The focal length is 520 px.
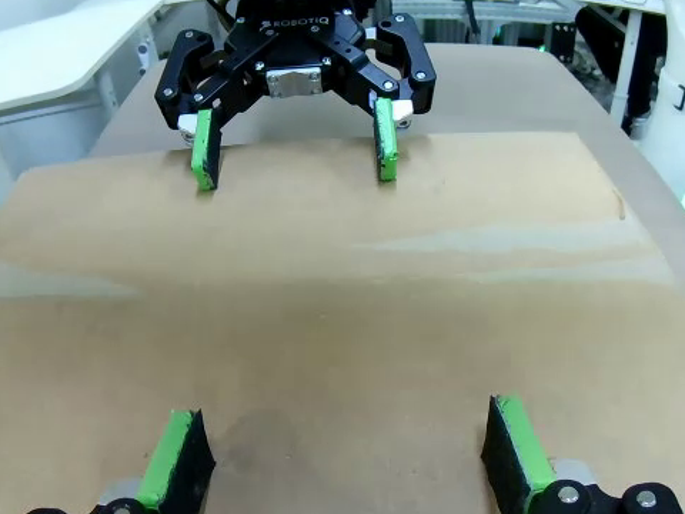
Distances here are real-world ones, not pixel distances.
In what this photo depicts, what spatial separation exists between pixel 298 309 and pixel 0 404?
12.2 centimetres

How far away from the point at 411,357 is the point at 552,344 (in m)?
0.054

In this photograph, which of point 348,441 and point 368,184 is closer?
point 348,441

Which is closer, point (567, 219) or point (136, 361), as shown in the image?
point (136, 361)

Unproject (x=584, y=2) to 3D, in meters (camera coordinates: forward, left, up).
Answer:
(1.421, -0.799, 0.822)

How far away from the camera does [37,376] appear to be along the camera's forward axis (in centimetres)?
17.0

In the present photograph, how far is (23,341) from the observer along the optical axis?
0.182 metres

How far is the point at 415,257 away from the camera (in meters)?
0.218

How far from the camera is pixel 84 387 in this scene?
0.545 ft

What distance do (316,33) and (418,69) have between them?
0.200ft

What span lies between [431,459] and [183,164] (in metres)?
0.210

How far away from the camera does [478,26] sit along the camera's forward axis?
1536 millimetres

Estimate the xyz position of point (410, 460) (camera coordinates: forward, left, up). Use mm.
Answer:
(146, -21, -61)

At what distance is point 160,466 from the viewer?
11.0 centimetres

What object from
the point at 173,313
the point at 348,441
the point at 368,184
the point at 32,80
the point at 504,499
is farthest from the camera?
the point at 32,80

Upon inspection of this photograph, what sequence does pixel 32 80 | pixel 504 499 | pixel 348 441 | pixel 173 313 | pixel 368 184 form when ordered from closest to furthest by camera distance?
pixel 504 499 < pixel 348 441 < pixel 173 313 < pixel 368 184 < pixel 32 80

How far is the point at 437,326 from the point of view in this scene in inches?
7.42

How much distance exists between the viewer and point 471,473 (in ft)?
0.464

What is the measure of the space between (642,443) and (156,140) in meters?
0.509

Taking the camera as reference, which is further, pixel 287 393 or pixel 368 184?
pixel 368 184

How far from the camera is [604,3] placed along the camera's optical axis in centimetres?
139.4

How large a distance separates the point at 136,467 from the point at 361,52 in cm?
22.6

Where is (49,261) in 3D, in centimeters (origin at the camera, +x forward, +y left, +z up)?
(22.1, 14.0, -0.2)
